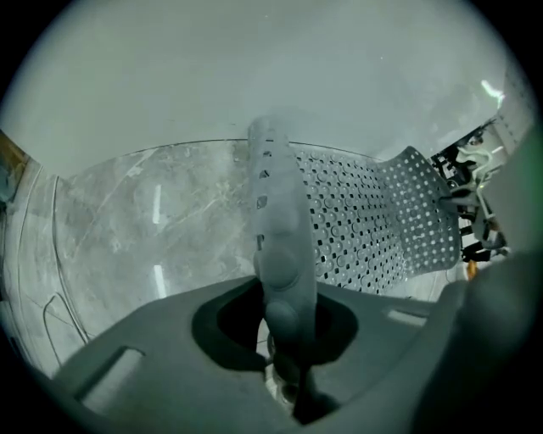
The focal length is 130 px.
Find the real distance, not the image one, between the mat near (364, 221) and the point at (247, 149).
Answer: 262 millimeters
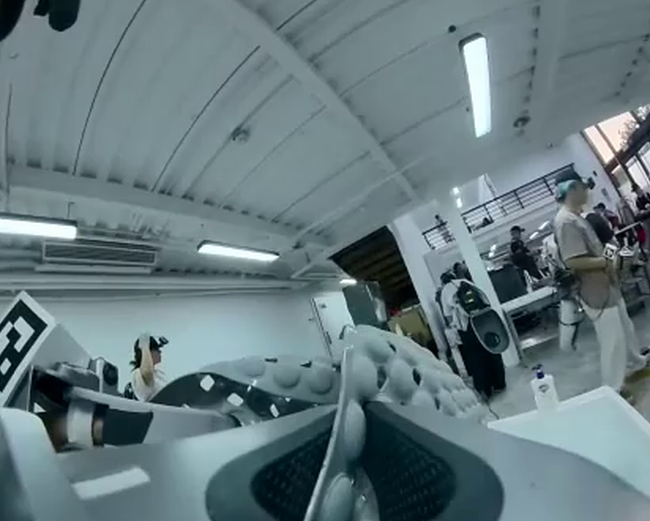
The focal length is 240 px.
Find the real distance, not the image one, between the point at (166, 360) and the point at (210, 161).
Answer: 2498 millimeters
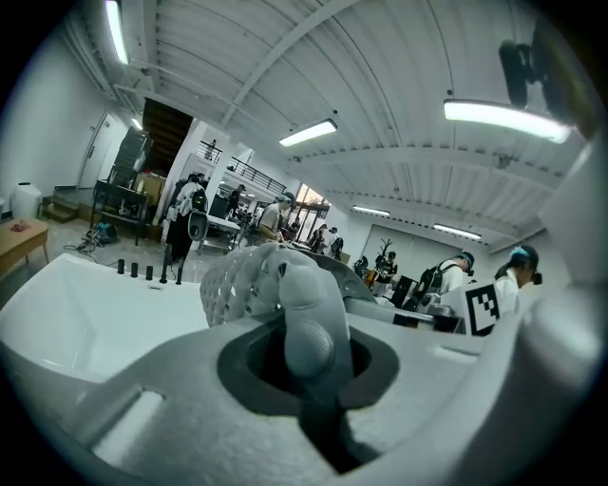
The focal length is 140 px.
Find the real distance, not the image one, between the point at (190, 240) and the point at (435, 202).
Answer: 4954 millimeters
